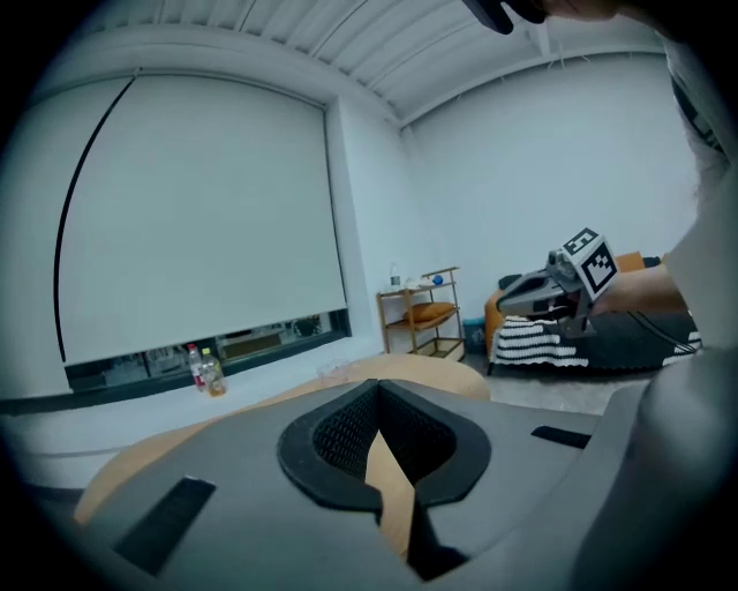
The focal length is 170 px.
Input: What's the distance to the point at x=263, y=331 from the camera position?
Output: It's roughly 956 millimeters from the lens.
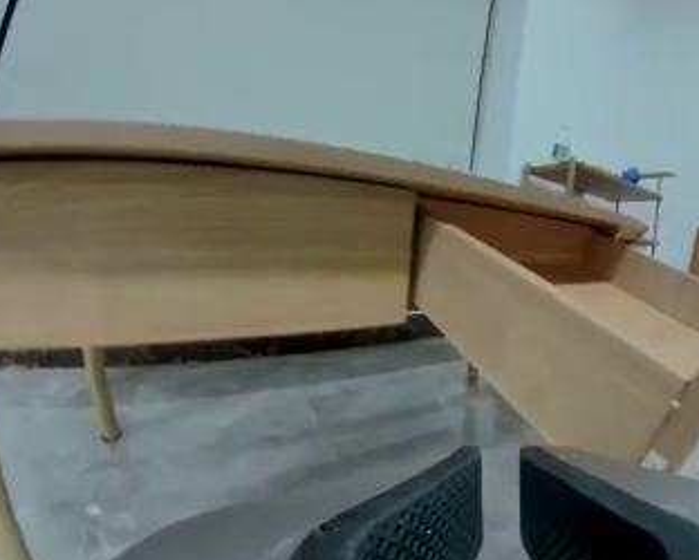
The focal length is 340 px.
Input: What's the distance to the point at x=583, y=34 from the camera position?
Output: It's roughly 1105 millimeters from the lens.
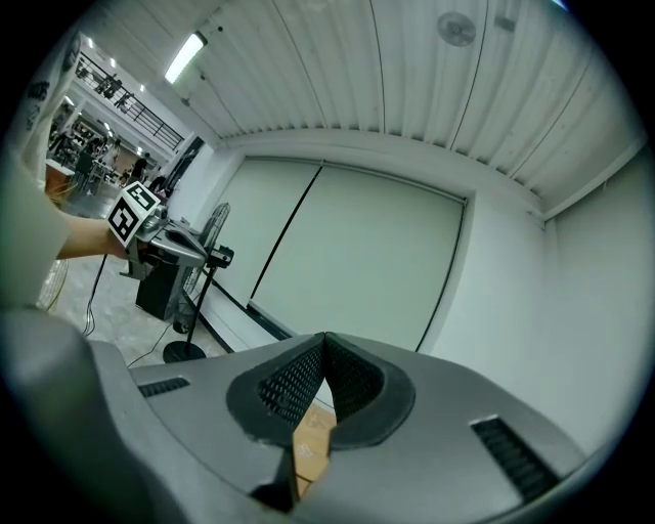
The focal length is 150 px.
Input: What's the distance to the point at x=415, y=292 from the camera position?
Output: It's roughly 1243 millimeters from the lens.
